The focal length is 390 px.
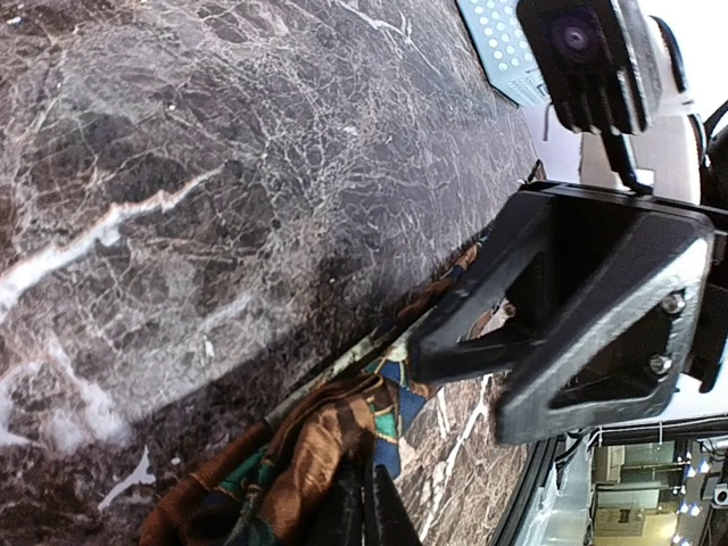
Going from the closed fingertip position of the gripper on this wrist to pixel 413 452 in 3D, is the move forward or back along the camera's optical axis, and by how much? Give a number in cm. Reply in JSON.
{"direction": "forward", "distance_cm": 5.9}

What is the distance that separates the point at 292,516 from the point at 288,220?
0.274ft

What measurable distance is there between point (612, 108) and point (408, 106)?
0.394 feet

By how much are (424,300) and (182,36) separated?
13.4 centimetres

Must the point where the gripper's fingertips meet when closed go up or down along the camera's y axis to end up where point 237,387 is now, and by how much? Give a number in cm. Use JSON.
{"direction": "up", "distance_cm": 2.5}

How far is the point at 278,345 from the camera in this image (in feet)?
0.353

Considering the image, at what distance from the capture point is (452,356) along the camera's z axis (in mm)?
113

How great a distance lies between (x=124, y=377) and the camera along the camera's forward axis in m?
0.072

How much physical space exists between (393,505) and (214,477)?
0.042m

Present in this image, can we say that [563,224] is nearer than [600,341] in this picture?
No

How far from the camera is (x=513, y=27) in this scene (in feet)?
1.099

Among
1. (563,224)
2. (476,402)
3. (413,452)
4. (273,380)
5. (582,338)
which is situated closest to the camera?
(582,338)

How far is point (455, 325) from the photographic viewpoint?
11.0 centimetres

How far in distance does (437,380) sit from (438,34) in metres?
0.289

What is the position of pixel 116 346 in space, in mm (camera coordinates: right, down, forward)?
(-51, 15, 72)

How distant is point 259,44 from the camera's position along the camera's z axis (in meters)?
0.118

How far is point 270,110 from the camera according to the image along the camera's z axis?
118 mm

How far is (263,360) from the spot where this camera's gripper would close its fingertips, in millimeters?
42

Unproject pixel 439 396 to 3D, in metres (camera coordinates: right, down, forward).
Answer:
(0.040, 0.057, 0.174)

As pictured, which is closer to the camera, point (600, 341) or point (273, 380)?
point (600, 341)

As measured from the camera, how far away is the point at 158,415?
7.6 centimetres

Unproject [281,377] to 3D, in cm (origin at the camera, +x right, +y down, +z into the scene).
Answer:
(-2.0, 2.9, 10.6)

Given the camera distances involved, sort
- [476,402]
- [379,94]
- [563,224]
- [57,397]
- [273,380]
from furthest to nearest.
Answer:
[476,402]
[379,94]
[563,224]
[273,380]
[57,397]

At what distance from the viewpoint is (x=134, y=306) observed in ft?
0.251

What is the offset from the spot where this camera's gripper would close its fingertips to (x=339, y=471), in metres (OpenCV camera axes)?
(-0.006, -0.010, -0.013)

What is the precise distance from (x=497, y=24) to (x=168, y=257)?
421 millimetres

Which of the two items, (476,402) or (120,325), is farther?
(476,402)
